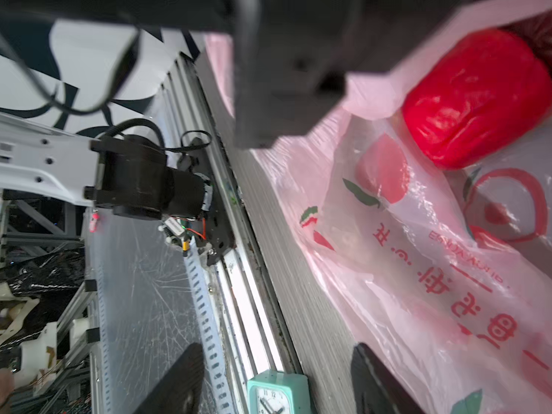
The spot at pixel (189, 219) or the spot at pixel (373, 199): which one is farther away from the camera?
The spot at pixel (189, 219)
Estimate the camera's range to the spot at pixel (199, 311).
About 38.3 centimeters
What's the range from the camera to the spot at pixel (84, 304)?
About 69.9 centimeters
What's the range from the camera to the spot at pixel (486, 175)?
About 17.6 centimeters
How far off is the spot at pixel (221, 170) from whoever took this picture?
About 38.8 centimeters
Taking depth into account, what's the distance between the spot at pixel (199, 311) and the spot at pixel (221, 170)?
About 20.4 centimeters
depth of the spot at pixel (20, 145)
About 24.2 centimeters
